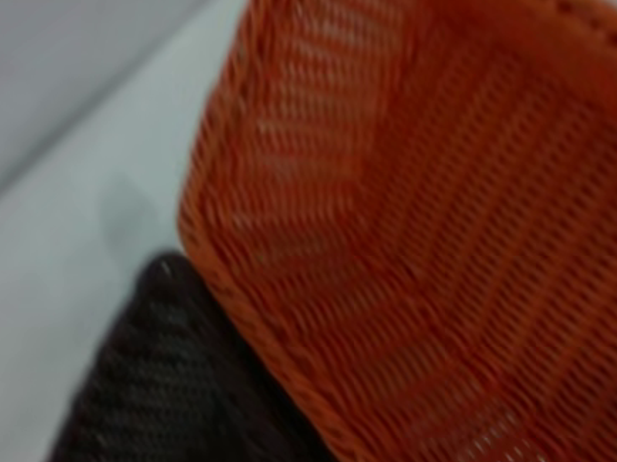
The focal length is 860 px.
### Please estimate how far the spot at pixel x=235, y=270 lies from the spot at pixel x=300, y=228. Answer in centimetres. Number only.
5.1

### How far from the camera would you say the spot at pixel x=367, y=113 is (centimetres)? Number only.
44.9

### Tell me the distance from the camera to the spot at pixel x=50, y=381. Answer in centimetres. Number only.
79.7

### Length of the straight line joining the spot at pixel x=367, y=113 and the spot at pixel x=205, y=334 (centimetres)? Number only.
14.2

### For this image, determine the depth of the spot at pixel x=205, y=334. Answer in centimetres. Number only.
40.8

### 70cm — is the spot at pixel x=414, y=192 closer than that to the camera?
yes

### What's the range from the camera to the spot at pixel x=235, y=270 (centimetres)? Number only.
42.3

